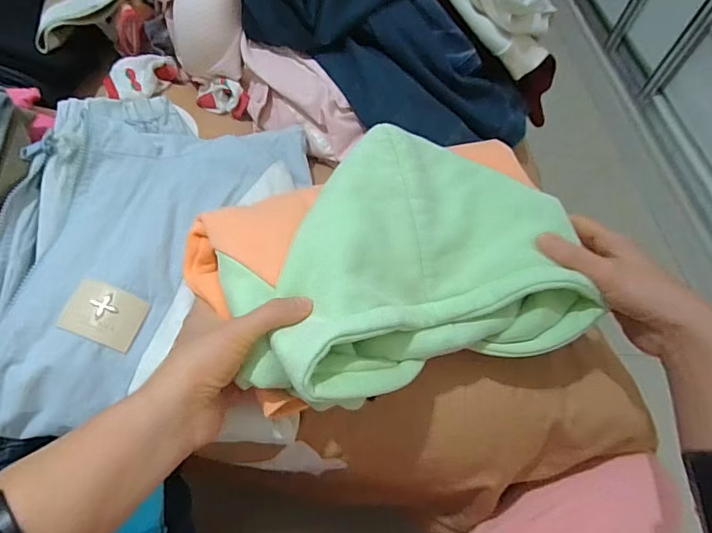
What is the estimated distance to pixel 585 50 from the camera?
1.41 m

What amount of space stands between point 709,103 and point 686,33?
17.7 cm

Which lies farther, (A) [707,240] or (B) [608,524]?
(A) [707,240]

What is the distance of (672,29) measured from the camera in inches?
45.33

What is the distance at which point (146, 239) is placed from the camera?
40.1 cm

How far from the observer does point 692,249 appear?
42.26 inches

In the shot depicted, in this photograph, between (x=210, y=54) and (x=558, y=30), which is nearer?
(x=210, y=54)

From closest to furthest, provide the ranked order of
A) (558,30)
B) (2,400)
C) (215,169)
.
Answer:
(2,400), (215,169), (558,30)

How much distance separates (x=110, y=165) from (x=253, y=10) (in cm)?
22.4

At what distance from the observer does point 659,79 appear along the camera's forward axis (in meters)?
1.21

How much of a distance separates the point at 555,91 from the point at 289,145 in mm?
1358

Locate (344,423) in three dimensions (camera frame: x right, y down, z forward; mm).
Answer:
(-12, 138, 420)

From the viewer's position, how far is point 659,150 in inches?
45.65

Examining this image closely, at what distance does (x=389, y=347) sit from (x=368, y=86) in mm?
285

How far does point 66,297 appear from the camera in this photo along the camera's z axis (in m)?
0.38

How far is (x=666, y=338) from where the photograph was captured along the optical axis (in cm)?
35.5

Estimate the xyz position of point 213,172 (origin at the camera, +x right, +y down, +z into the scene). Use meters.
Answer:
(-0.140, -0.092, 0.446)

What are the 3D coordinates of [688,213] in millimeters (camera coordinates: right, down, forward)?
(731, -119, 1085)

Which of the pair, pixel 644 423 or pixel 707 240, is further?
pixel 707 240

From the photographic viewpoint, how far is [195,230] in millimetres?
395

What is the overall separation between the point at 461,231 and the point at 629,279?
126 mm

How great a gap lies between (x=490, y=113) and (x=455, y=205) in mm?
188

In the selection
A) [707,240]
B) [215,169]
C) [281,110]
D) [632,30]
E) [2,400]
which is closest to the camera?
[2,400]
